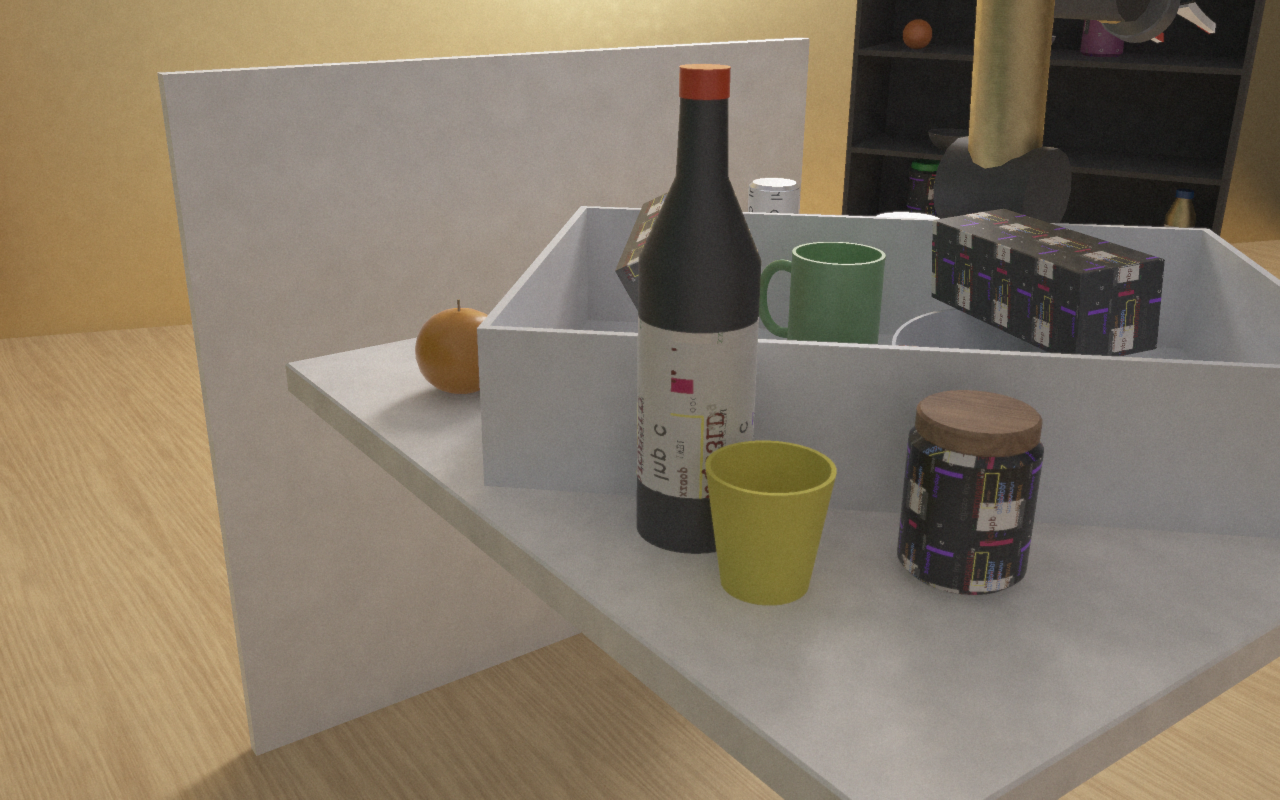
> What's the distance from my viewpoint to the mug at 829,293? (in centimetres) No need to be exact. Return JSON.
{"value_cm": 101}
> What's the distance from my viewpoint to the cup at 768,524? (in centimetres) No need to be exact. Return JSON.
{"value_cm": 67}
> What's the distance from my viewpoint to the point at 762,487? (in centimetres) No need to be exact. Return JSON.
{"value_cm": 73}
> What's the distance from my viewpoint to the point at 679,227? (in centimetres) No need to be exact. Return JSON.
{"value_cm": 69}
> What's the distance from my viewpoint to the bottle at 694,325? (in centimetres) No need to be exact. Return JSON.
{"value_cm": 70}
